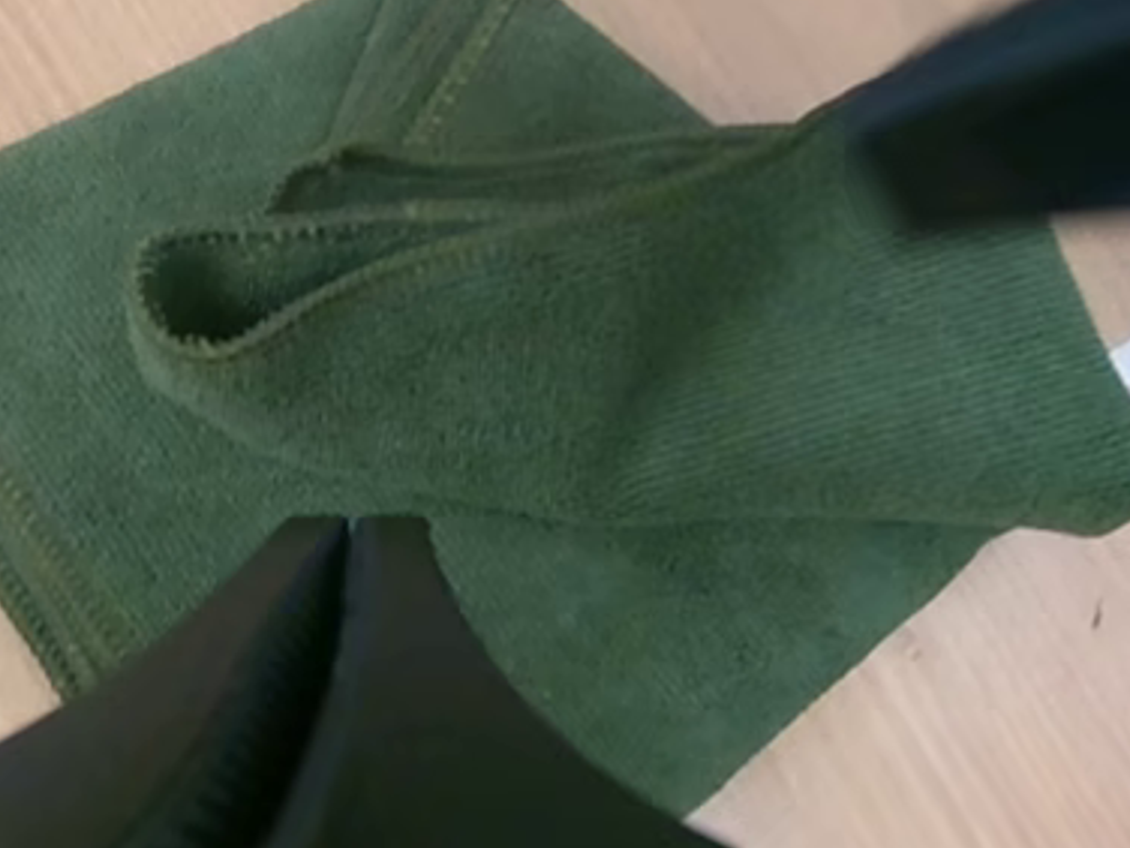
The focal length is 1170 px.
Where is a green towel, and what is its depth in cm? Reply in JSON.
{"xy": [770, 443], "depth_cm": 24.0}
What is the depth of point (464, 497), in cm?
24.5
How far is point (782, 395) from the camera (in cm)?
24.1
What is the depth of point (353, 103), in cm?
28.7
